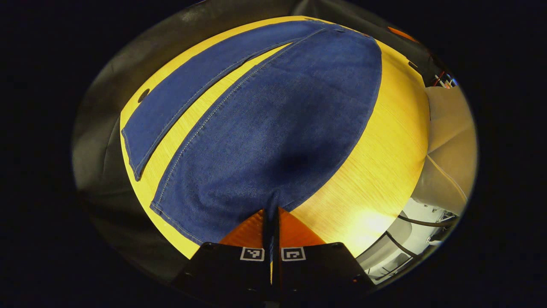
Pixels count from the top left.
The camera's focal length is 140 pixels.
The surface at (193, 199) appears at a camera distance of 5.4 inches.
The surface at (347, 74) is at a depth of 6.0 inches.
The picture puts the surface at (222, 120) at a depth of 6.1 inches.
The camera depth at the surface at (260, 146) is 5.6 inches.
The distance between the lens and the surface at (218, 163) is 5.7 inches.
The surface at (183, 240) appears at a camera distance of 5.3 inches.
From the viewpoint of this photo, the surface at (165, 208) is 5.4 inches away.
